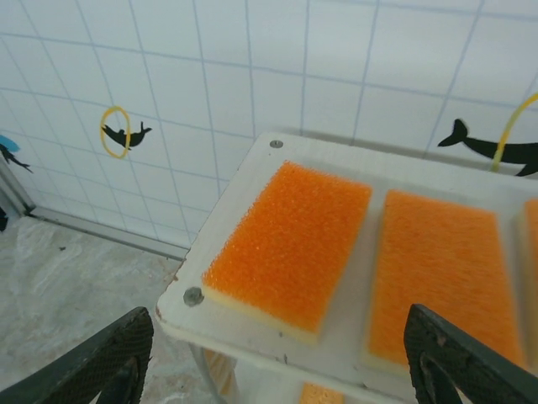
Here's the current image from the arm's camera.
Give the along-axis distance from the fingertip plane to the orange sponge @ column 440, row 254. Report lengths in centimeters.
8.5 cm
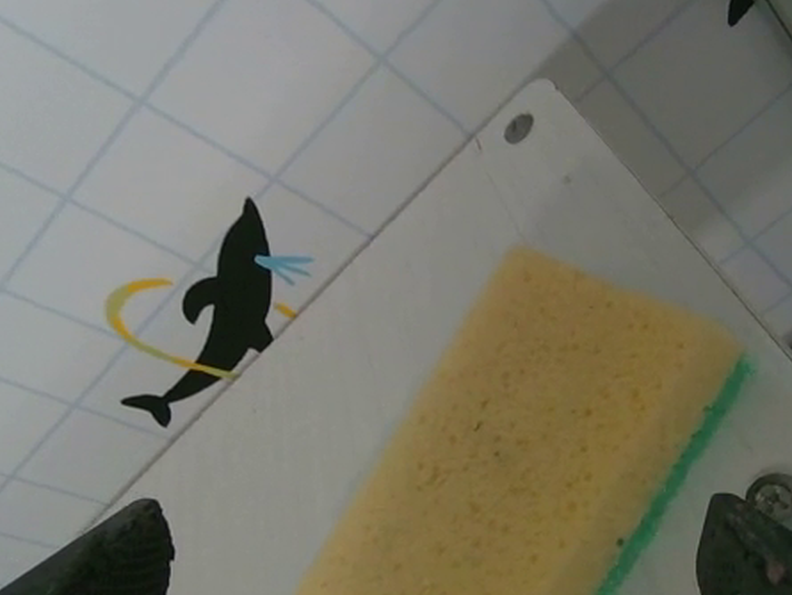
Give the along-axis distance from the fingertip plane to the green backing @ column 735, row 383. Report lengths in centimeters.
5.3 cm
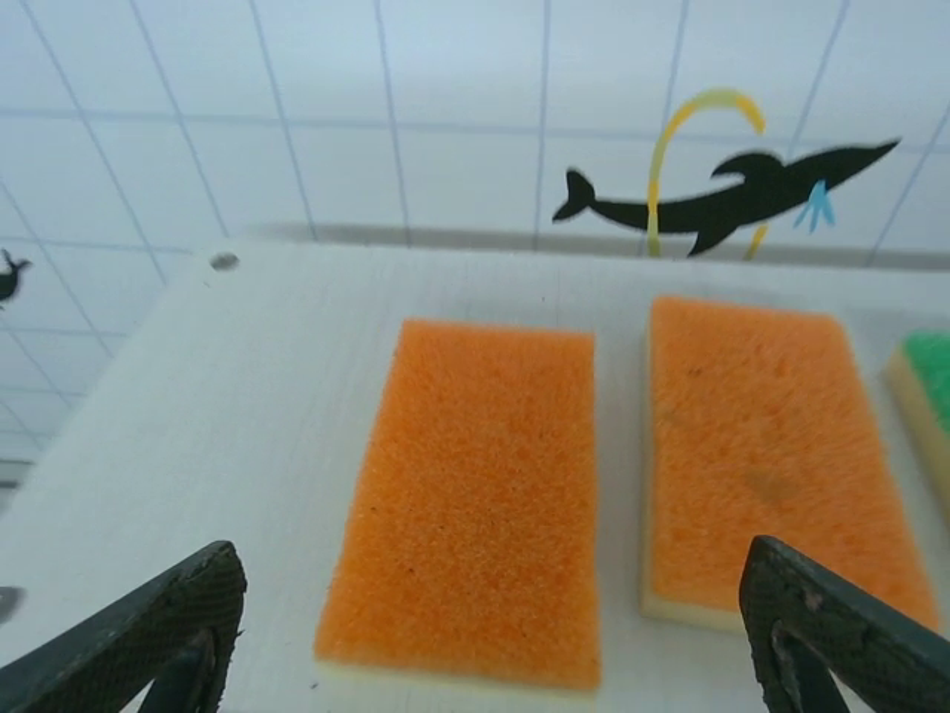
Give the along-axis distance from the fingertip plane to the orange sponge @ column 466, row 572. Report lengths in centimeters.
3.7 cm
